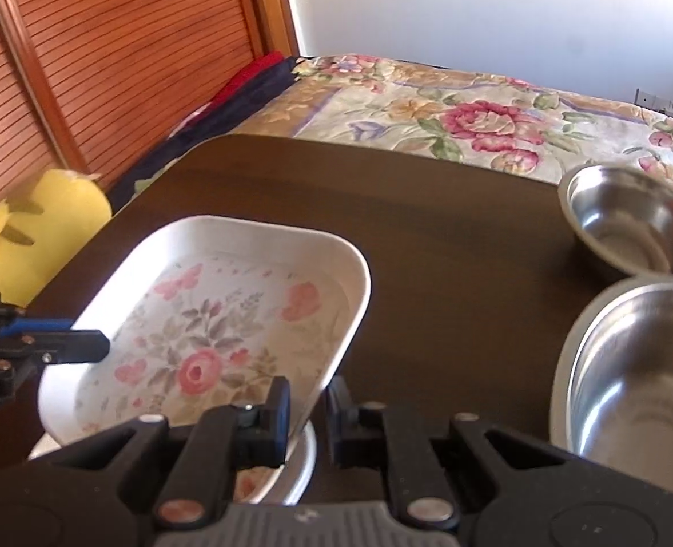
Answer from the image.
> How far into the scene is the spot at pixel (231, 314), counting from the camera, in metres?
About 0.189 metres.
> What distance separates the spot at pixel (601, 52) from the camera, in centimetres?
About 143.0 centimetres.
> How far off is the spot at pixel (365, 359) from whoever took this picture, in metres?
About 0.252 metres.
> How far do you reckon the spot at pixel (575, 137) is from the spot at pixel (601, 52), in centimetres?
About 101.2 centimetres.
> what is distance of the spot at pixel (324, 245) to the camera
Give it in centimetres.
About 19.0 centimetres.
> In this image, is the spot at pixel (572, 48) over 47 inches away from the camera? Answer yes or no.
Yes.
